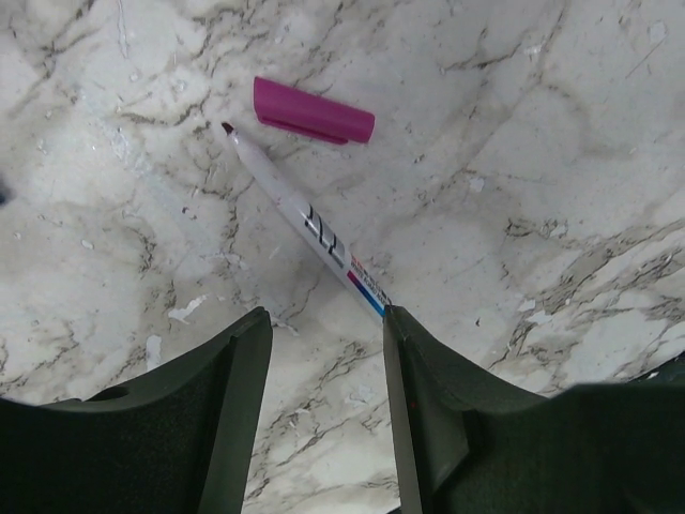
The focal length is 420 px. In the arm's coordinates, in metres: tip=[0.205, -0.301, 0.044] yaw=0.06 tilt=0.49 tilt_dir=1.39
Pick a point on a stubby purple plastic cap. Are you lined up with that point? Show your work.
Stubby purple plastic cap: at (284, 107)
Going straight down, the gripper lands at: (319, 279)
Offset right in the image ≈ -0.011 m
Offset up in the image ≈ 0.069 m
Image right, in the arm's axes = (cos(yaw), sin(yaw)) = (cos(0.06), sin(0.06)) = (0.998, 0.060)
Image up, in the arm's axes = (-sin(yaw), cos(yaw)) = (-0.060, 0.998)
Move = offset right * image right + offset up * image up = -0.011 * (0.998, 0.060) + 0.069 * (-0.060, 0.998) = (-0.015, 0.068) m
Target = tip + move = (0.205, -0.301) + (-0.015, 0.068) = (0.190, -0.233) m
Length of the move = sqrt((-0.015)^2 + 0.068^2) = 0.070 m
Lined up (within 0.02 m)? 0.070 >= 0.02, so no
